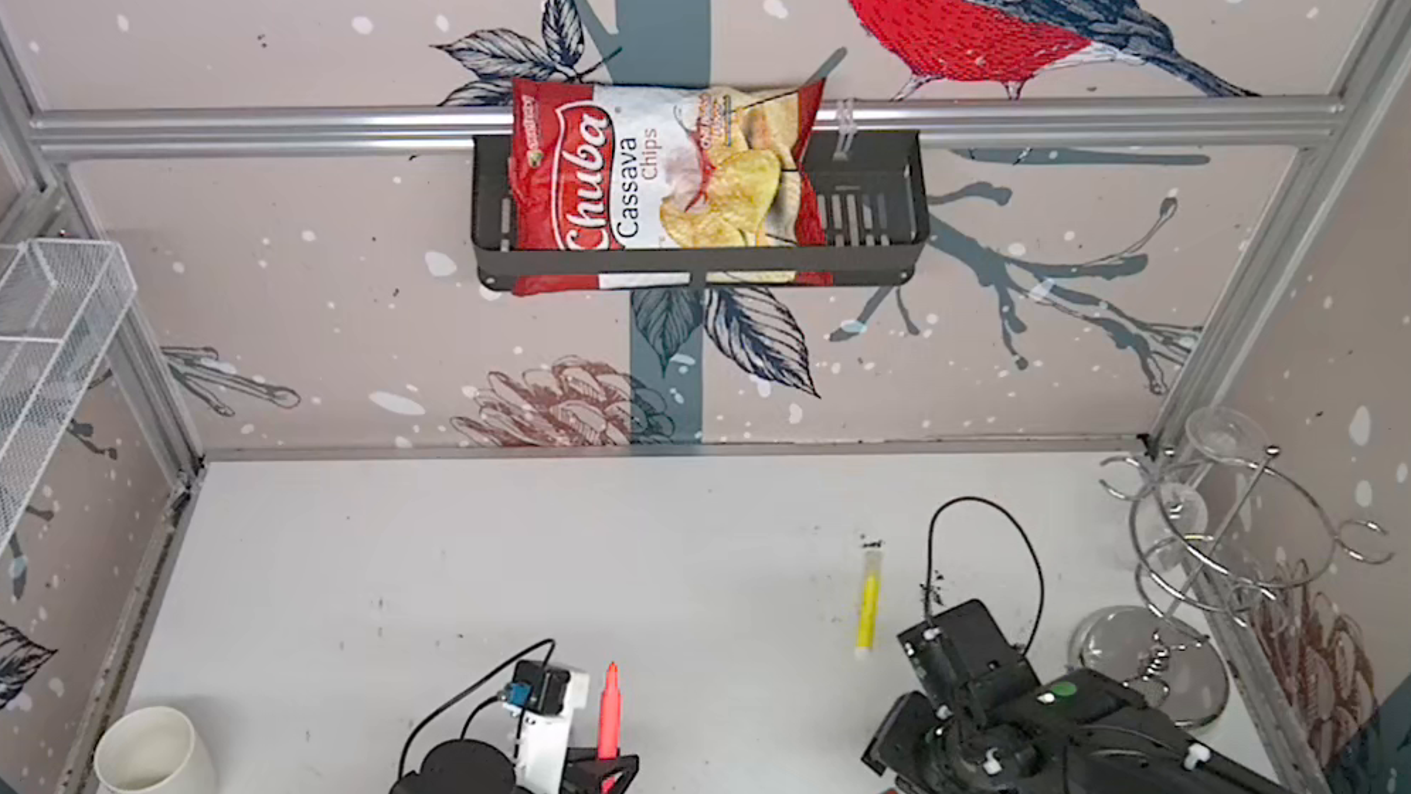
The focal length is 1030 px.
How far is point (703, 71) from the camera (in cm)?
94.7
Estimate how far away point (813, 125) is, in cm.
89.7
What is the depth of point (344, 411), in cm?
123.4
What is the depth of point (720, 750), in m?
0.983
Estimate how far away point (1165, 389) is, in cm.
122.1
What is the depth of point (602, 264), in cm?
91.3
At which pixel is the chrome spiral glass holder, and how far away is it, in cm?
(1230, 536), 115.2 cm
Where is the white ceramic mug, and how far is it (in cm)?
(156, 767), 89.4 cm
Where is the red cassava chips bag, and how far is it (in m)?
(597, 165), 0.891 m
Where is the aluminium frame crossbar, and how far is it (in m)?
(51, 128), 0.937 m
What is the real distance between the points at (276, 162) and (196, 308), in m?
0.218
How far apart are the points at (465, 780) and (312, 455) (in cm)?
75.2
